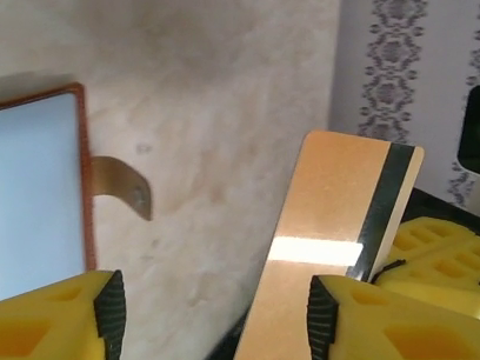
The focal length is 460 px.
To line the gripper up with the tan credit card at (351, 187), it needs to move 3.9 cm to the right.
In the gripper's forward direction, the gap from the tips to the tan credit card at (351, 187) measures 4.4 cm.
